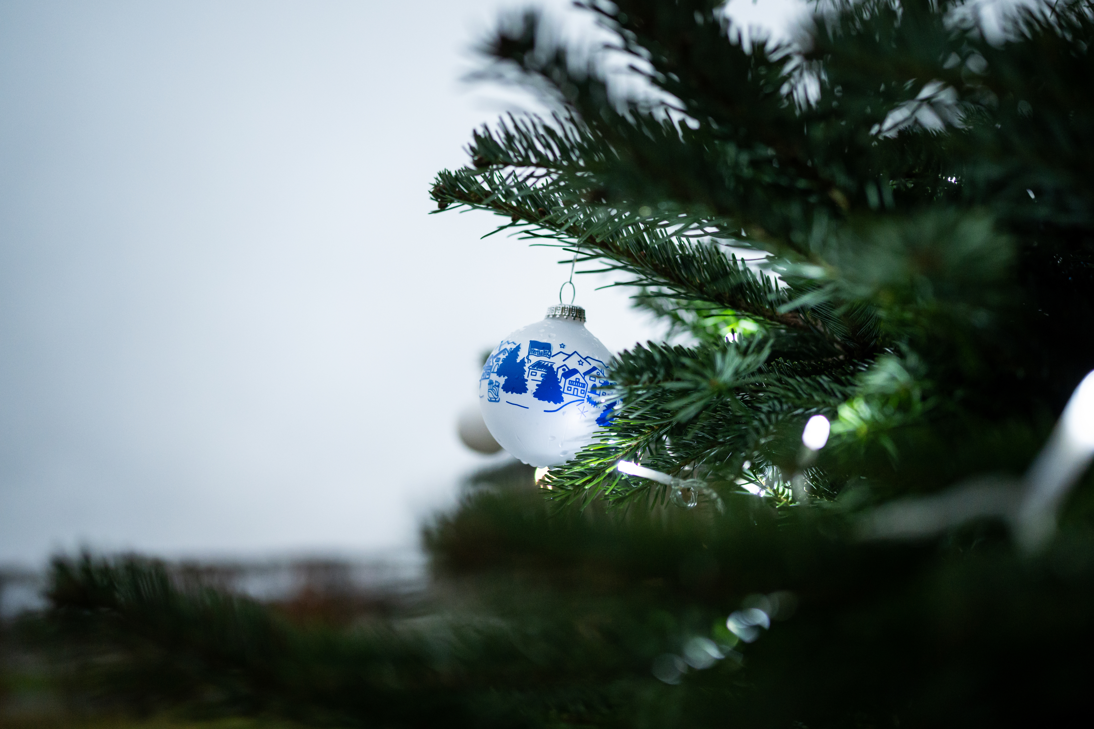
Input: The white christmas bauble located at (x=546, y=389) width, in inches? Leave out the unit.
Output: 2.5
Input: distance from camera to the white christmas bauble located at (x=546, y=389), in inches? Leave out the unit.
Output: 13.3
